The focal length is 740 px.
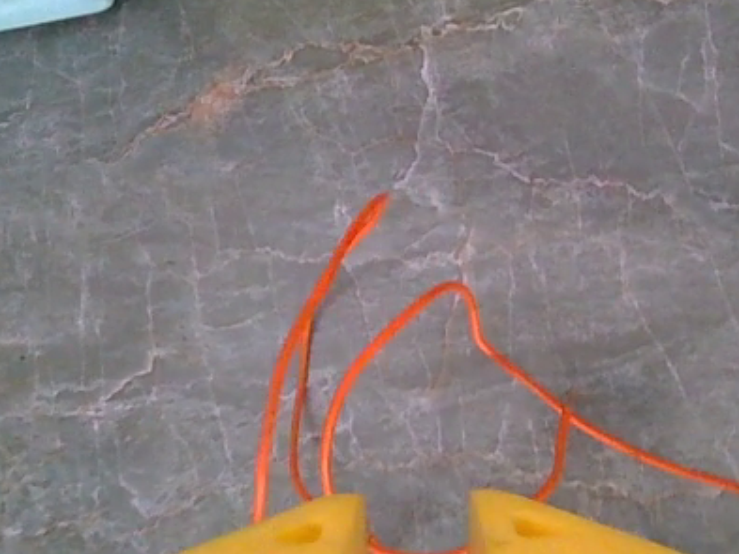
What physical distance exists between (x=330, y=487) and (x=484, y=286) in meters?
0.061

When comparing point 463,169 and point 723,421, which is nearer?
point 723,421

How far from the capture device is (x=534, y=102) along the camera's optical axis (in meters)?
0.180

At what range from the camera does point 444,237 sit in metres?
0.182

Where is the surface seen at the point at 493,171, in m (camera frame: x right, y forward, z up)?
(0.031, 0.180, 0.026)

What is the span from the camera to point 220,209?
0.201 m

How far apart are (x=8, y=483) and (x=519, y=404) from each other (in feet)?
0.462

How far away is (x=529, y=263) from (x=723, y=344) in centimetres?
4.7

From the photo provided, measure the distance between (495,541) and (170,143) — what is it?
16.3 centimetres

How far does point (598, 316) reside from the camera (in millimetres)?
168

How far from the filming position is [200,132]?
207 mm

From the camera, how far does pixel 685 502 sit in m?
0.156

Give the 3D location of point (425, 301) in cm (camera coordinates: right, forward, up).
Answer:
(1.4, 18.0, -0.6)

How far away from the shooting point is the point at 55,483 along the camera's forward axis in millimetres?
203

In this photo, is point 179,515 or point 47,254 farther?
point 47,254

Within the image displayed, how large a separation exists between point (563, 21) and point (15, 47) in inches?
6.58

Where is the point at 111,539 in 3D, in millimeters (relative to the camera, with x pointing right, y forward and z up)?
(-66, 195, -68)

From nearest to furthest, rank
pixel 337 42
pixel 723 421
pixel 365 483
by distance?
pixel 723 421, pixel 365 483, pixel 337 42

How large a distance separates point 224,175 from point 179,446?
0.072m

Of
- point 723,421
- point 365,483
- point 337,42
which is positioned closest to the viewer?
point 723,421

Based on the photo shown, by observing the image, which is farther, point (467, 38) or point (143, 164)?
point (143, 164)

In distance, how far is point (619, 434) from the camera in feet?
0.534

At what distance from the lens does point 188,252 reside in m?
0.202
